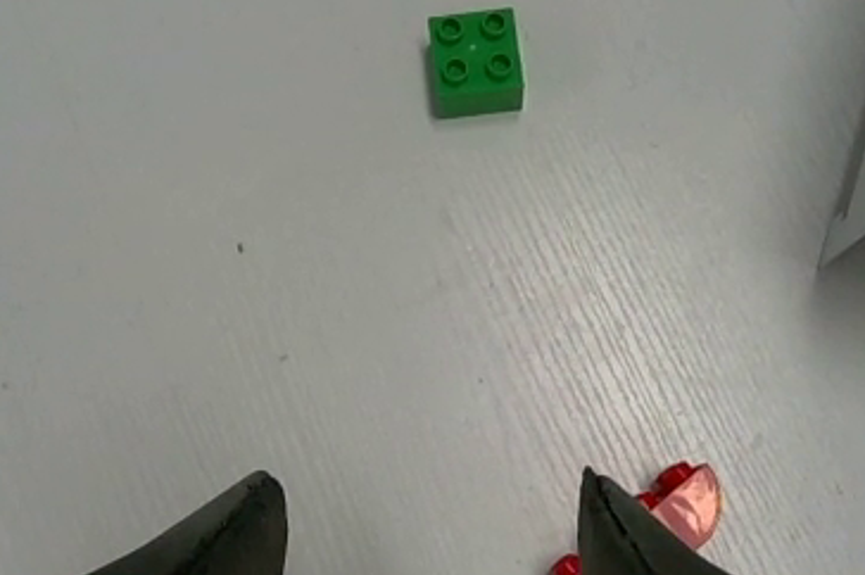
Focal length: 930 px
Input: What's the small green brick at (476, 51)'s width? I need it in m.
Output: 0.032 metres
Input: Along the viewing direction, how far away is the small green brick at (476, 51)? I need it in m.
Output: 0.336 metres
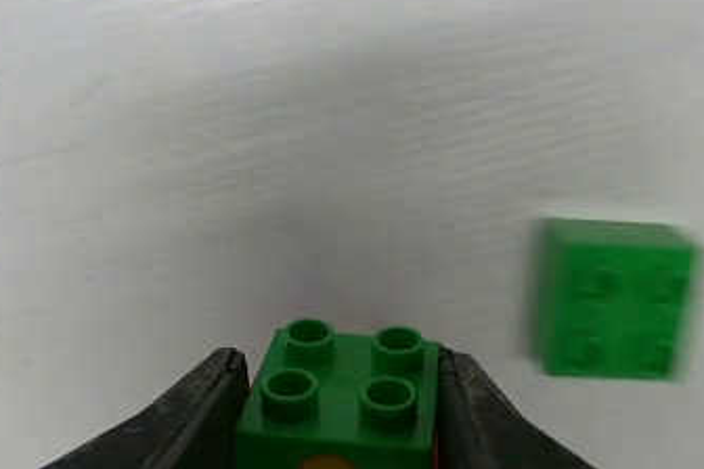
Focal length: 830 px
Input: What's the small dark green brick at (612, 279)'s width? I need it in m.
Output: 0.032 metres
Input: Along the viewing direction, how far away is the small dark green brick at (612, 279)? I need it in m.
Output: 0.175 metres
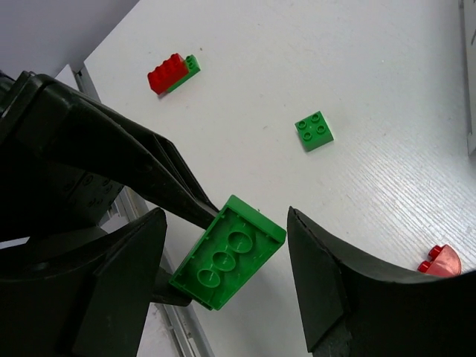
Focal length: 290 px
Input: What's the green lego at (240, 239)'s width? I need it in m.
Output: 0.032 metres
Input: Along the viewing direction, how far away is the green lego at (240, 239)? I need it in m.
Output: 0.143 metres
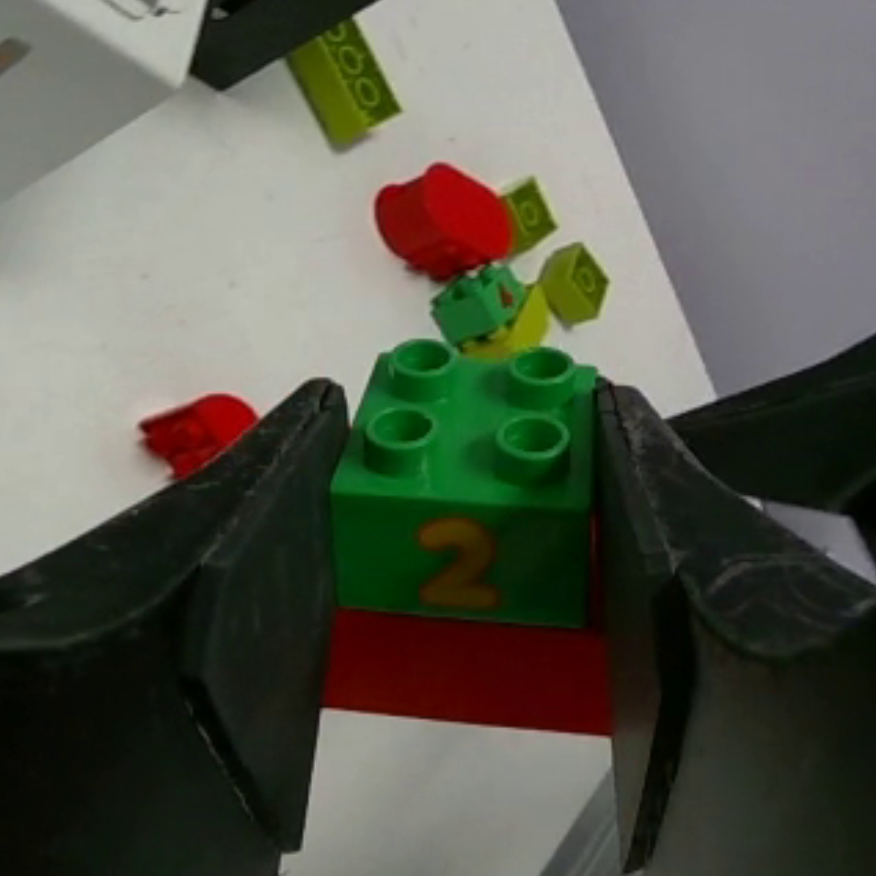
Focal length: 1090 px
Input: What's the red plastic brick at (447, 221)'s width? I need it in m.
Output: 0.059 metres
Input: Along the viewing direction, how far away is the red plastic brick at (447, 221)? I need it in m.
Output: 0.493 metres
